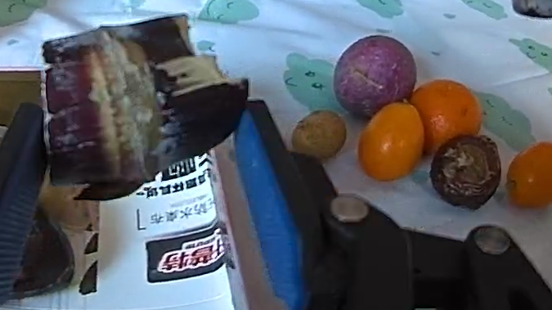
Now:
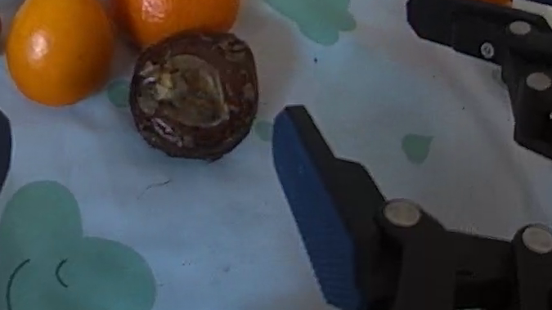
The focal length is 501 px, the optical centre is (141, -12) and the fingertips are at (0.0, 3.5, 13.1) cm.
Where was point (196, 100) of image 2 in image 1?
[476, 167]
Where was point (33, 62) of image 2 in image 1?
[383, 151]
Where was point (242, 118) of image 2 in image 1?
[496, 179]
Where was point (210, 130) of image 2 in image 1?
[481, 185]
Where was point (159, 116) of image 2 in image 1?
[455, 178]
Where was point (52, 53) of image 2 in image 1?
[400, 143]
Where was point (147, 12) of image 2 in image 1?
[439, 125]
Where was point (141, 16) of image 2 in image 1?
[435, 127]
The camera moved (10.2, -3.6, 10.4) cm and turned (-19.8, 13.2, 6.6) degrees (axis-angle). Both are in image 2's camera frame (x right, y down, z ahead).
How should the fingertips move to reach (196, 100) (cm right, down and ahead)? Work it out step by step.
Match in image 1: (476, 167)
Lens distortion: too large to triangulate
Depth by eye: about 13.8 cm
Right of the camera = (x - centre x) * depth / focal length = (196 - 141) * 13.8 / 501 = 1.5 cm
Down from the camera = (y - centre y) * depth / focal length = (100 - (-12)) * 13.8 / 501 = 3.1 cm
Offset = (right, down, depth) - fingertips = (1.5, 3.1, 13.8) - (0.0, 3.5, 13.1) = (1.5, -0.4, 0.7) cm
Between the fingers? maybe
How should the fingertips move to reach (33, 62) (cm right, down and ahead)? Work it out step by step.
Match in image 1: (383, 151)
Lens distortion: too large to triangulate
Depth by eye: about 14.5 cm
Right of the camera = (x - centre x) * depth / focal length = (33 - 141) * 14.5 / 501 = -3.1 cm
Down from the camera = (y - centre y) * depth / focal length = (62 - (-12)) * 14.5 / 501 = 2.1 cm
Offset = (right, down, depth) - fingertips = (-3.1, 2.1, 14.5) - (0.0, 3.5, 13.1) = (-3.1, -1.4, 1.4) cm
Between the fingers? no
